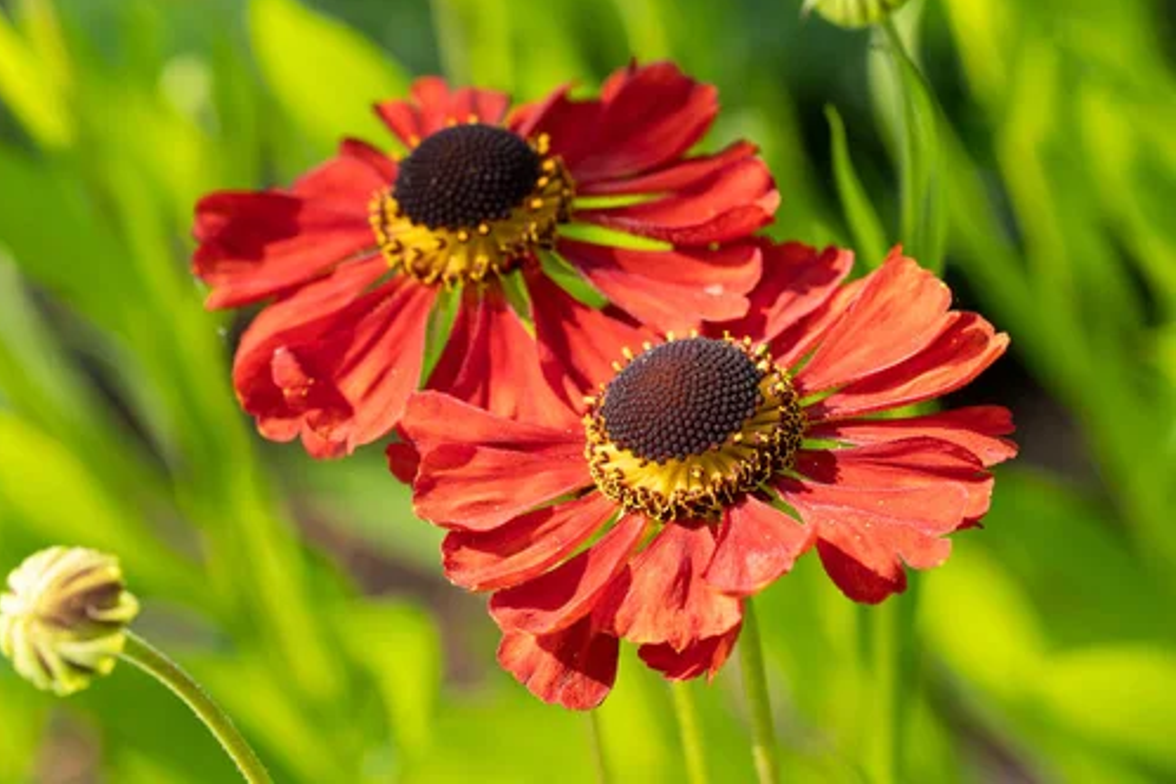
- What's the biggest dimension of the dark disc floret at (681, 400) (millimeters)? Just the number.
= 15
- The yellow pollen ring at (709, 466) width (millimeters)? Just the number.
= 20
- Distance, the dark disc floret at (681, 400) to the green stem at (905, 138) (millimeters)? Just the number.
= 44
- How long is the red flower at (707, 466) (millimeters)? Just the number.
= 55
